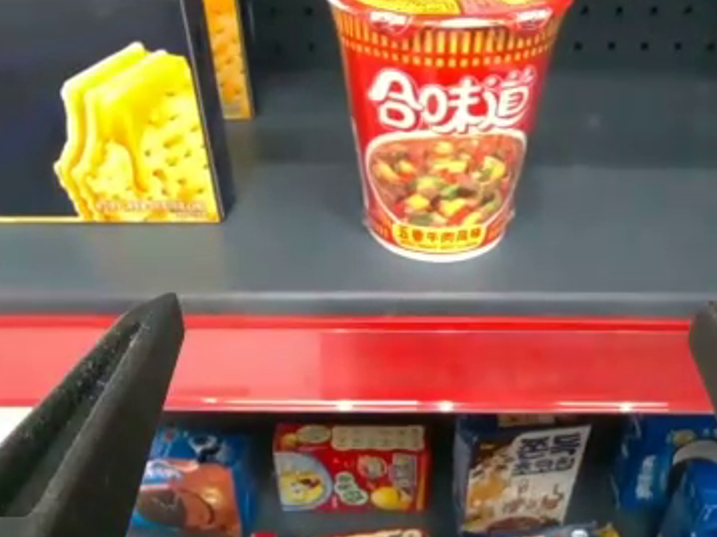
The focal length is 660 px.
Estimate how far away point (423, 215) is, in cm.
27.6
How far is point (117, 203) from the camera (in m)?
0.307
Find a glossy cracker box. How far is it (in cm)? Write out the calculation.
Position in the image: (351, 467)
Opposite edges: (275, 466), (429, 466)
Apparent size = 429 − 275 = 154 px
Physical size ≈ 14.9 cm
Depth = focal length × physical size ÷ apparent size = 660 × 14.9 ÷ 154 = 63.9 cm
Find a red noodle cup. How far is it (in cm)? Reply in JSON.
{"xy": [445, 49], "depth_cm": 22.6}
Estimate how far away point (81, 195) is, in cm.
30.4
